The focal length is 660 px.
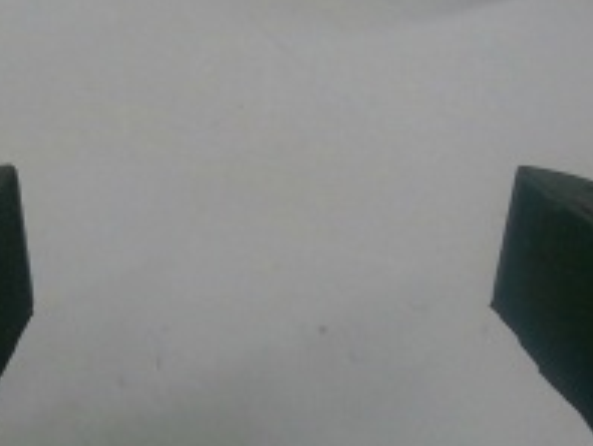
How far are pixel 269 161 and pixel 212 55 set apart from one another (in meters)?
0.056

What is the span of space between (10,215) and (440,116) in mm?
168

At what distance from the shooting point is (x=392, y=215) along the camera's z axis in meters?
0.197

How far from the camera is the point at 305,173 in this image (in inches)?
8.01

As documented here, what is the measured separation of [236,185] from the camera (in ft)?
0.643

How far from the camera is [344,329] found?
0.551ft

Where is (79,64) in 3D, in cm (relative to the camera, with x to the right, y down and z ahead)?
(-7.6, -5.5, 22.3)

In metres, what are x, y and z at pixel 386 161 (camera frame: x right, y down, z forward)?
(0.028, -0.019, 0.213)

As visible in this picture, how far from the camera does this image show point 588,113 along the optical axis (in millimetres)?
245

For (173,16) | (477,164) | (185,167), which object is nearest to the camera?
(185,167)

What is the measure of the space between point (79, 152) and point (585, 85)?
0.610 feet

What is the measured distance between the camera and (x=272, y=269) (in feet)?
0.581

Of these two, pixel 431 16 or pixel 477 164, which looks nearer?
pixel 477 164

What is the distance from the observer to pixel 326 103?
228 millimetres

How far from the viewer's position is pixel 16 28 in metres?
0.231

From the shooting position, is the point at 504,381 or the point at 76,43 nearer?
the point at 504,381

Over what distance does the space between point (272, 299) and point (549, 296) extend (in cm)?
8.5

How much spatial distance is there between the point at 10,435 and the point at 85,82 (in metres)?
0.124

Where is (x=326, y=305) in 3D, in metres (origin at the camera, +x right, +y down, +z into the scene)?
(0.007, 0.022, 0.172)

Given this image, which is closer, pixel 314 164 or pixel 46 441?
pixel 46 441

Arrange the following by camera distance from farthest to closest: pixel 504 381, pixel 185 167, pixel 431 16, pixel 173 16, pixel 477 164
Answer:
pixel 431 16 → pixel 173 16 → pixel 477 164 → pixel 185 167 → pixel 504 381

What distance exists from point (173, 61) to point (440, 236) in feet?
0.365

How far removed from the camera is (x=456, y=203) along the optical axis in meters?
0.205
